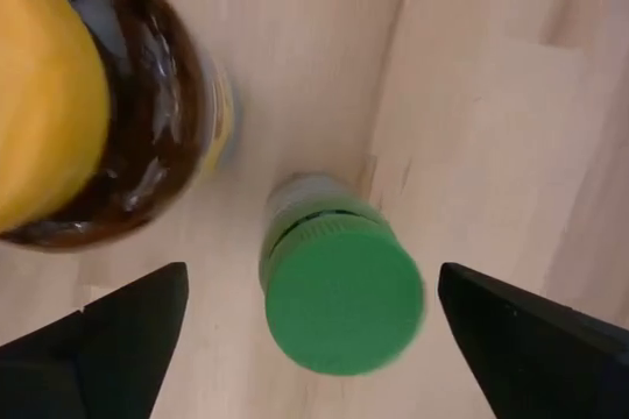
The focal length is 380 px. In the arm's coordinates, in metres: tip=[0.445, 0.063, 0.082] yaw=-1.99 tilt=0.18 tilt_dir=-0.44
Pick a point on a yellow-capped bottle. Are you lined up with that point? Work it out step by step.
Yellow-capped bottle: at (23, 116)
Where the gripper would land: (319, 274)
Gap right in the image ≈ -0.045 m
Gap up in the image ≈ 0.041 m
Image right, in the arm's axes = (cos(yaw), sin(yaw)) = (cos(-1.99), sin(-1.99)) = (-0.407, -0.913)
Image up, in the arm's axes = (-sin(yaw), cos(yaw)) = (0.913, -0.407)
Move = gap right × image right + gap up × image up = -0.045 × (-0.407, -0.913) + 0.041 × (0.913, -0.407) = (0.056, 0.024) m
Goal = tip + move = (0.445, 0.063) + (0.056, 0.024) = (0.501, 0.087) m
Length of the move = √(0.056² + 0.024²) = 0.061 m
Lined up (within 0.02 m)? 0.061 ≥ 0.02, so no
